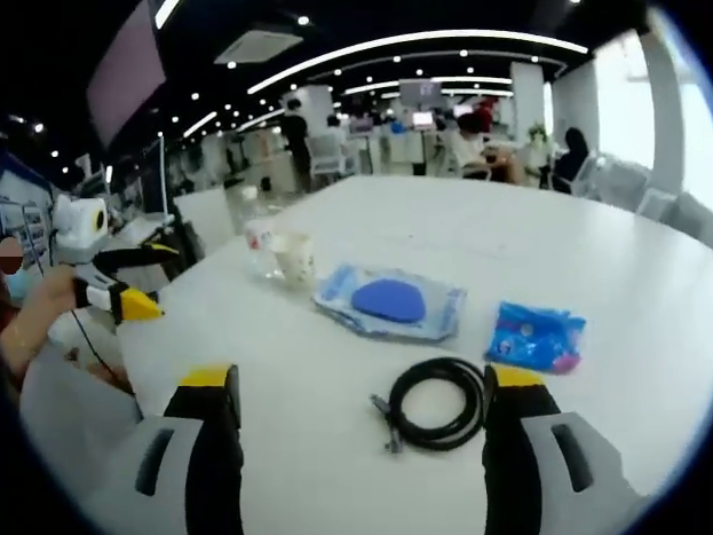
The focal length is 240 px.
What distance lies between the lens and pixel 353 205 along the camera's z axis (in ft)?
2.515

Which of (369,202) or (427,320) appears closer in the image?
(427,320)

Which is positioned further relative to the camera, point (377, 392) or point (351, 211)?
point (351, 211)

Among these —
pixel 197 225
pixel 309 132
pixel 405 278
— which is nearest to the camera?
pixel 405 278

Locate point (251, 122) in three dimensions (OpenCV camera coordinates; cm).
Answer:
(-221.6, -302.3, 407.2)

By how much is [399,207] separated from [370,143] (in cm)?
327.4

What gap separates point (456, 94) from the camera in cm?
400.8

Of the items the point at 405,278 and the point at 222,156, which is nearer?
the point at 405,278

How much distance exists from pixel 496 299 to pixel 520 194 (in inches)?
24.84

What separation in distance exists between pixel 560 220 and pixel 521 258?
30.7cm

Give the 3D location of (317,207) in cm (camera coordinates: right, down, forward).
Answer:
(-13.2, -20.1, 79.9)

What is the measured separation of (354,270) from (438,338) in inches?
7.44

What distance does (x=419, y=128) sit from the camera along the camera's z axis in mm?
2788

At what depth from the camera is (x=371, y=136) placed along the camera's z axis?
3264 mm

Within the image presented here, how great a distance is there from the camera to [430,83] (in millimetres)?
2386

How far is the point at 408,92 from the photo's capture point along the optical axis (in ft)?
8.239

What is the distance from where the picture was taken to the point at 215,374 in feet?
0.282

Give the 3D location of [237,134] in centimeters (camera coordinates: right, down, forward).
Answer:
(-249.3, -274.8, 407.1)

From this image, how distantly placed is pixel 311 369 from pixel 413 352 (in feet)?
0.410

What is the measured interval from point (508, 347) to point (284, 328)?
304 millimetres

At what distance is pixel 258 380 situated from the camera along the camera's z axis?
26.4cm

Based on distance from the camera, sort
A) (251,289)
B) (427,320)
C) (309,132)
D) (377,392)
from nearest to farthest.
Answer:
(377,392)
(427,320)
(251,289)
(309,132)

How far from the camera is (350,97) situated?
2.895 metres
